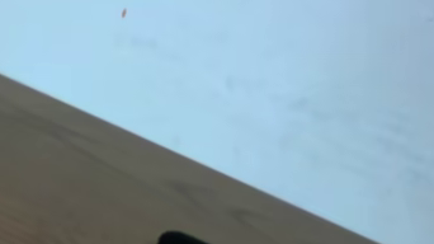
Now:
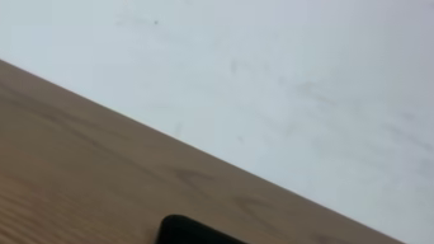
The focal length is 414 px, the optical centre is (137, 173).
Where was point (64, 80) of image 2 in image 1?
[65, 96]
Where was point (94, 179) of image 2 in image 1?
[94, 195]
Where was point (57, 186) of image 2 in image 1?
[59, 202]
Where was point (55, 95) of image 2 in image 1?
[56, 111]
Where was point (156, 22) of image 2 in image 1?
[154, 39]
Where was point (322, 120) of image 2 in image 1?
[318, 133]
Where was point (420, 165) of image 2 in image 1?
[415, 177]
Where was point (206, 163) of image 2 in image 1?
[204, 176]
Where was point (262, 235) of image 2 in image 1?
out of view
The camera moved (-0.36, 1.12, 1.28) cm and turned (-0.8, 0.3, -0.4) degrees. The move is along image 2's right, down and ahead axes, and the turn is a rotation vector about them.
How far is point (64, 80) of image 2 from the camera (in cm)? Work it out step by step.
Match in image 1: (65, 96)
Lens distortion: small
Without the rotation = (65, 96) rotated by (0.8, -0.3, 0.4) degrees = (63, 89)
Shift in y = 89 - 80 = 9 px, too small to triangulate
Estimated depth: about 63.9 cm
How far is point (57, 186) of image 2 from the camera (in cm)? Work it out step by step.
Match in image 1: (59, 202)
Lens distortion: small
Without the rotation = (59, 202) rotated by (0.8, -0.3, 0.4) degrees = (57, 196)
Shift in y = 196 - 186 = 10 px
Pixels from centre = 196 - 173 = 23 px
Depth = (focal length * move down - pixels from centre * move ahead) / shift = (414 * 1.12 - 23 * 1.28) / 10 = (463.68 - 29.44) / 10 = 434.24 / 10 = 43.4 cm
